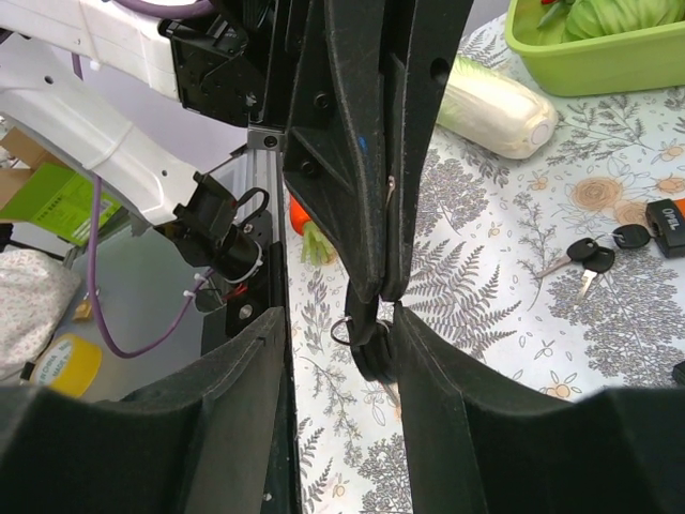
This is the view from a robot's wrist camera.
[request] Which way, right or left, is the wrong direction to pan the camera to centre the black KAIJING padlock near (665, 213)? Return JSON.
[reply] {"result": "left"}
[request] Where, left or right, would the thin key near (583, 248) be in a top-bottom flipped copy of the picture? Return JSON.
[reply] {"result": "right"}
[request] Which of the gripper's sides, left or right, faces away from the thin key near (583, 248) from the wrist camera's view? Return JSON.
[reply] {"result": "left"}
